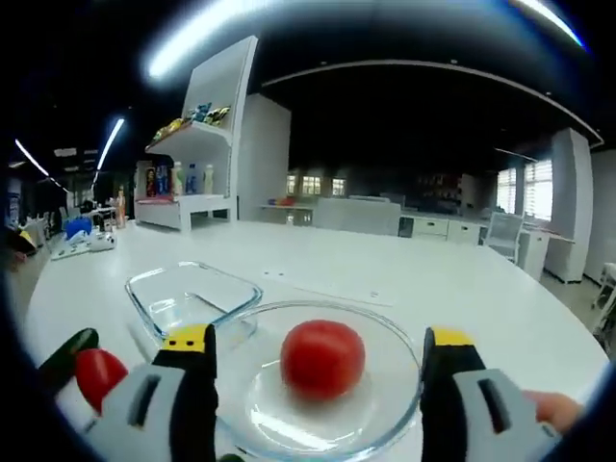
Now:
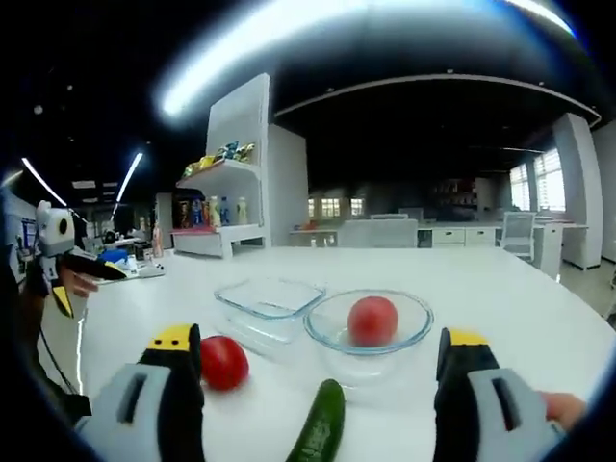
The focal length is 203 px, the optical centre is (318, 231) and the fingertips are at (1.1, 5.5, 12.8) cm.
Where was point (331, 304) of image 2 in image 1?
[269, 316]
